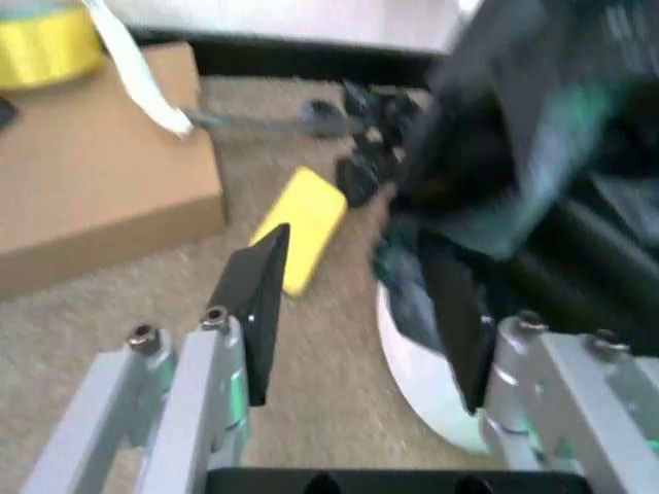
<question>Quick sanity check: the yellow block near [302, 227] more than 8.1 in out from the camera? Return JSON.</question>
<answer>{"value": true}</answer>
<question>distance from camera to pixel [257, 134]? Answer in inches. Return JSON.</question>
<answer>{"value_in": 17.5}</answer>
<question>Give the depth of pixel [63, 80] relative to the camera. Answer in inches. Return JSON.</question>
<answer>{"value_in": 14.0}</answer>
<question>I need to know: is pixel [234, 43] nearer the camera than pixel [118, 308] is? Return JSON.</question>
<answer>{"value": false}</answer>
<question>What depth would a depth sensor at the camera report for pixel [40, 70]? Answer in inches. Return JSON.</question>
<answer>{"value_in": 12.9}</answer>
